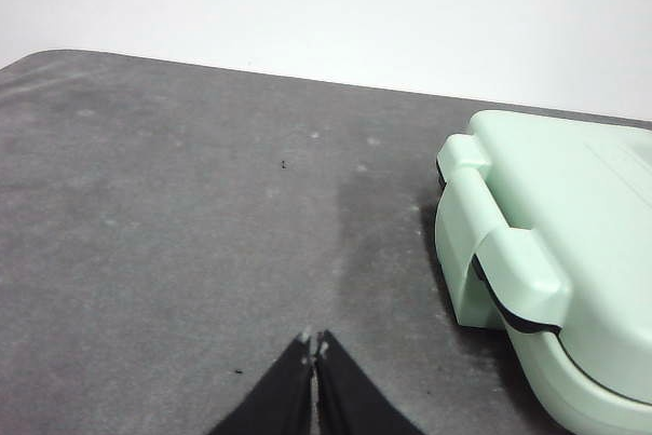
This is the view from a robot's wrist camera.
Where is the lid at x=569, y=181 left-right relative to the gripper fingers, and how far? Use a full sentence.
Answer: The off-center distance of the lid at x=569, y=181 from the gripper centerline is 14.8 centimetres right.
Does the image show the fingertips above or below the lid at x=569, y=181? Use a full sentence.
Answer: In the image, the fingertips are below the lid at x=569, y=181.
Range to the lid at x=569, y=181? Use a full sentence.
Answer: The scene depth at the lid at x=569, y=181 is 29.0 centimetres.
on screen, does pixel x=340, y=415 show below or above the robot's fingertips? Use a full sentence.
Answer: Pixel x=340, y=415 appears below the robot's fingertips in the photo.
